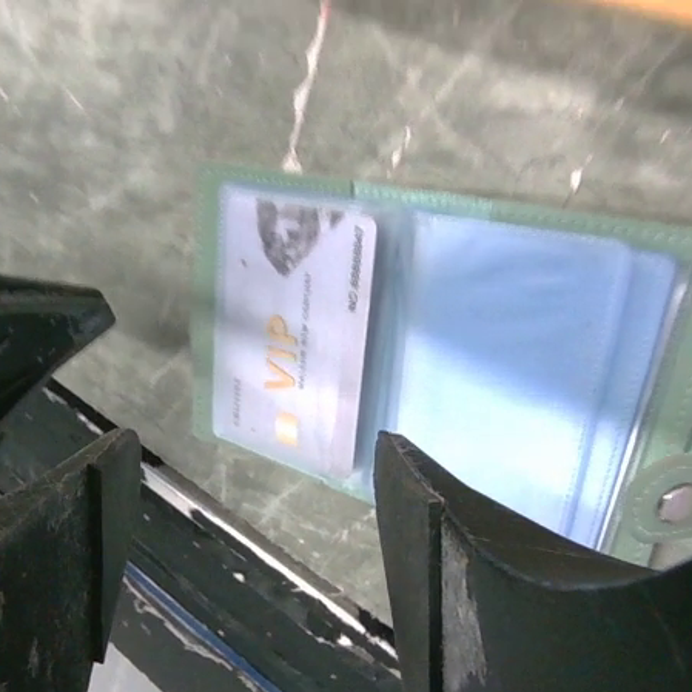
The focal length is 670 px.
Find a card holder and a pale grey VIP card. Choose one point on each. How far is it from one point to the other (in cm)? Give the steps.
Card holder: at (544, 324), depth ≈ 17.1 cm
Pale grey VIP card: at (295, 281), depth ≈ 21.0 cm
Offset in the image plane ≈ 6.5 cm
Depth offset = 21.0 - 17.1 = 3.9 cm
Total distance = √(offset in the image plane² + depth offset²) = √(6.5² + 3.9²) = 7.6 cm
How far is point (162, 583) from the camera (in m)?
0.31
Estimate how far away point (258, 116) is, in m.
0.21
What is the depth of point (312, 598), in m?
0.26
